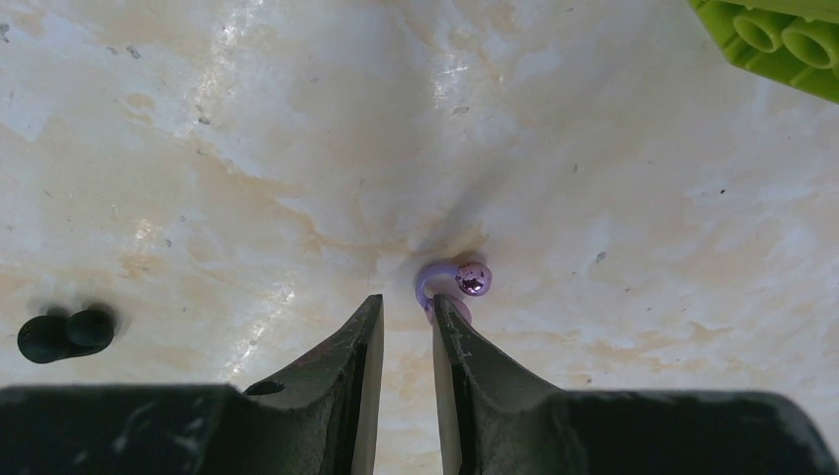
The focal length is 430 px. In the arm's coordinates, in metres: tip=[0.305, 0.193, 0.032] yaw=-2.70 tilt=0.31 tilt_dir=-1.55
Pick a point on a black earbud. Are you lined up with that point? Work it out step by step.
Black earbud: at (56, 336)
Where the gripper would land: (403, 271)
Error right in the picture ≈ -0.124 m
Error up in the picture ≈ -0.012 m
Picture right, in the arm's axes = (cos(yaw), sin(yaw)) = (cos(-2.70), sin(-2.70)) = (-0.904, -0.427)
Picture up, in the arm's axes = (-sin(yaw), cos(yaw)) = (0.427, -0.904)
Move = error right · picture right + error up · picture up = -0.124 · (-0.904, -0.427) + (-0.012) · (0.427, -0.904) = (0.107, 0.064) m
New position = tip + move = (0.305, 0.193) + (0.107, 0.064) = (0.412, 0.257) m
Distance to move = √(0.107² + 0.064²) = 0.125 m
Lined up (within 0.02 m)? 0.125 ≥ 0.02, so no
